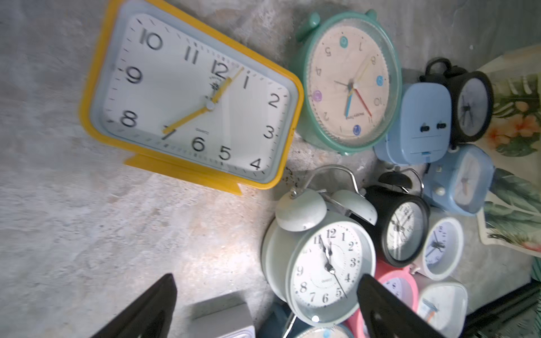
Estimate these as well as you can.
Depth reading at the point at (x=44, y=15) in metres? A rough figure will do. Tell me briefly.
The camera depth at the point at (x=44, y=15) is 0.14 m.
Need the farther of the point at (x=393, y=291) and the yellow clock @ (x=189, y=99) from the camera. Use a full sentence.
Of the point at (x=393, y=291) and the yellow clock @ (x=189, y=99), the one farther from the camera is the point at (x=393, y=291).
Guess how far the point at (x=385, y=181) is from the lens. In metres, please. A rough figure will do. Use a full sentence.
Along the camera's viewing axis, the point at (x=385, y=181) is 0.24 m out.
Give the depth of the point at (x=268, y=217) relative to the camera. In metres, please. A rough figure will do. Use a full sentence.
As far as I can tell, the point at (x=268, y=217) is 0.21 m from the camera.
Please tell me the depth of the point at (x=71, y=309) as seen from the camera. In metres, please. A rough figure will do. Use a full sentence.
The image puts the point at (x=71, y=309) at a depth of 0.16 m.
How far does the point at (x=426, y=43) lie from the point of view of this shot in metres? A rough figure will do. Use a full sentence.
The point at (x=426, y=43) lies at roughly 0.26 m from the camera.
